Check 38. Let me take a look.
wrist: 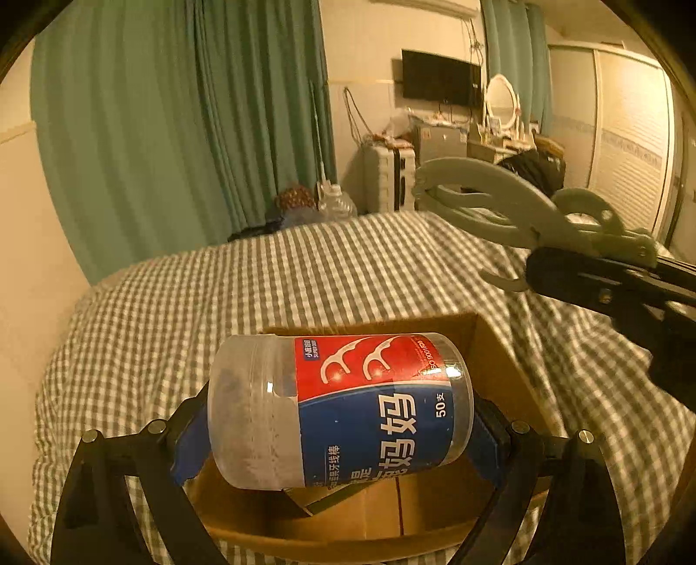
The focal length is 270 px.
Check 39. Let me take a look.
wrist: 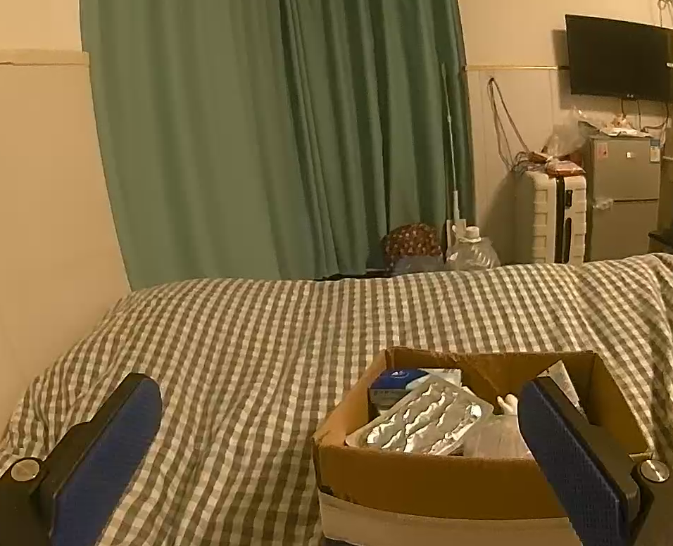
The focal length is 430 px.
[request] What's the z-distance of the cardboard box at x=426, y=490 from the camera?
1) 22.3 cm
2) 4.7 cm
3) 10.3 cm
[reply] 1
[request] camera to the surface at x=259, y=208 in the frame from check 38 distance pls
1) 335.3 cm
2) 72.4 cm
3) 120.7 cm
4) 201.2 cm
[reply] 4
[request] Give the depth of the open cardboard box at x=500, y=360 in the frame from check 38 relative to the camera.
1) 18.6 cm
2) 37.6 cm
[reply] 1
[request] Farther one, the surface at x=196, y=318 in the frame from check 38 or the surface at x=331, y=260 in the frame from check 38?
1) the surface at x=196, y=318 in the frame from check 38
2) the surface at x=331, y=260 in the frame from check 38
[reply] 2
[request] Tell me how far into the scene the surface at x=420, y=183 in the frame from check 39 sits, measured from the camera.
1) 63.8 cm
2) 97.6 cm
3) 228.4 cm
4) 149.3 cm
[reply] 3
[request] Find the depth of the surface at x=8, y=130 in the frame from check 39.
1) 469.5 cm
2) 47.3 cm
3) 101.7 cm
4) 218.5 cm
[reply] 2
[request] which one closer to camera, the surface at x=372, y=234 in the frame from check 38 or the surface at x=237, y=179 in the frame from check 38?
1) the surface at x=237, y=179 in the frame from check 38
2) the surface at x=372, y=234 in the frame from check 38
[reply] 2
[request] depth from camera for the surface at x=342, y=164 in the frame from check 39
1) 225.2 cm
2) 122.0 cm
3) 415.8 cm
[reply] 1
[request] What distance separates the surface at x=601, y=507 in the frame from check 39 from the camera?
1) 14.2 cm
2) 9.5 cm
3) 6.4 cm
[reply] 3
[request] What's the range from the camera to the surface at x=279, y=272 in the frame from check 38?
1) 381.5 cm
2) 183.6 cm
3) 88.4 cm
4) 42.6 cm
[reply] 4
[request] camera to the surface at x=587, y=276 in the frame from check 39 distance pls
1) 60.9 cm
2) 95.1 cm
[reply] 1
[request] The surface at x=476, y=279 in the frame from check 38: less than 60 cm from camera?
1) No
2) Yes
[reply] 2
